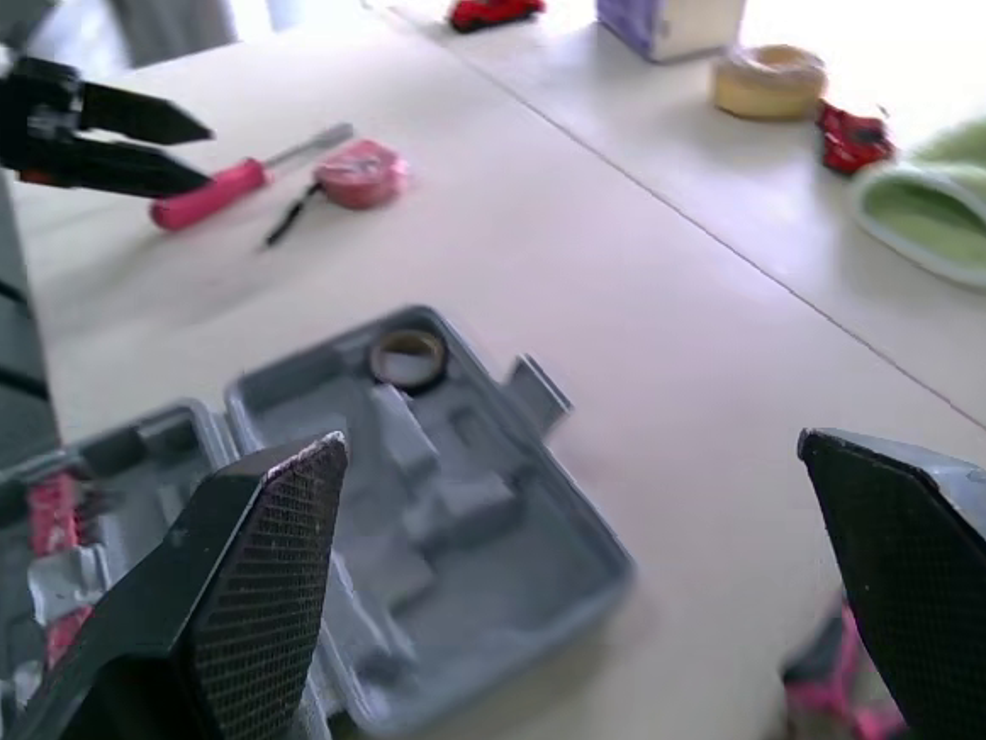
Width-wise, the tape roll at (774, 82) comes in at 8.3 cm.
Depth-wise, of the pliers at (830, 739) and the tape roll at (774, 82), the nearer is the pliers.
